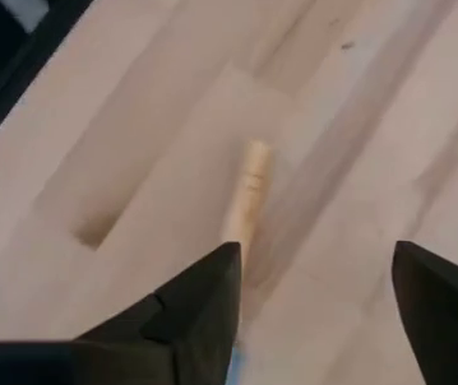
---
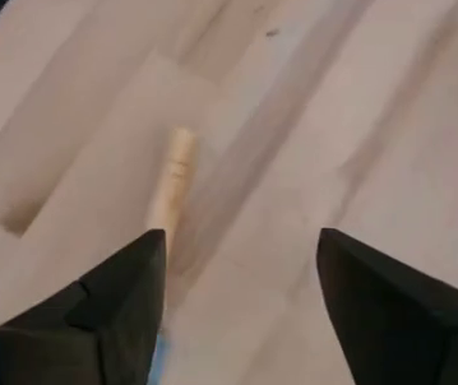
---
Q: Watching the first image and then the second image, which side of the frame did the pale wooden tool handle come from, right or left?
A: right
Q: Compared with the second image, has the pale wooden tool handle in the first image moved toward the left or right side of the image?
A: right
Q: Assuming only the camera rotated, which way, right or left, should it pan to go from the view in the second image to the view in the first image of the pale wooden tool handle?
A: left
